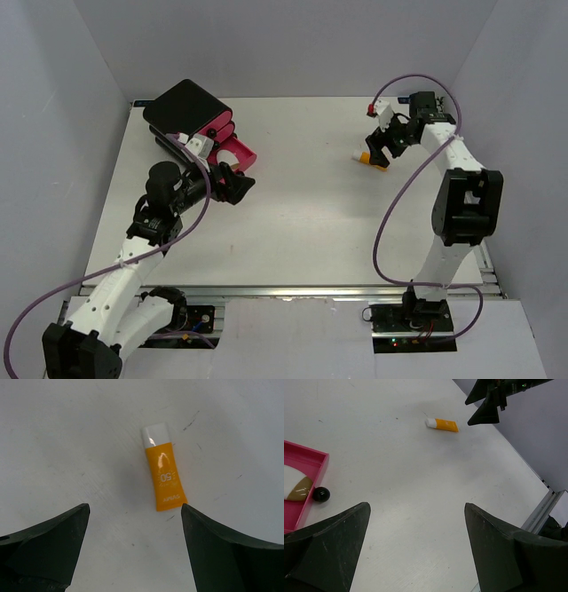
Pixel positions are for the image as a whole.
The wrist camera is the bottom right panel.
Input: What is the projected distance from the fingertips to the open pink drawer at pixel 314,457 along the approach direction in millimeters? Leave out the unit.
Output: 195
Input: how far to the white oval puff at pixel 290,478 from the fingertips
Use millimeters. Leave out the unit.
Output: 283
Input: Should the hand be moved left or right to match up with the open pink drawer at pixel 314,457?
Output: left
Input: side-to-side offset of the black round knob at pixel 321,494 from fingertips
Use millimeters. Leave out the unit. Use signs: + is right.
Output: -183
